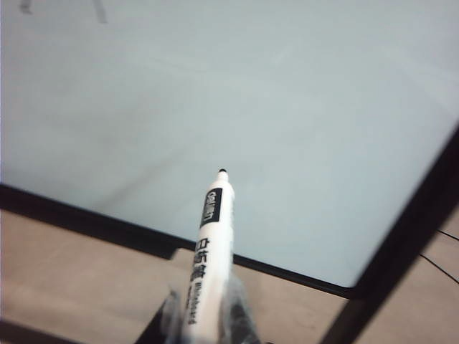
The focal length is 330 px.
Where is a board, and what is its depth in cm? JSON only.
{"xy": [251, 107], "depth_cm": 29.7}
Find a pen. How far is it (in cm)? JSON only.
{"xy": [209, 251], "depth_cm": 11.4}
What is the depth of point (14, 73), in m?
0.330
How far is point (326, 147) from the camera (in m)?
0.304
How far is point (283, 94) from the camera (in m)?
0.286
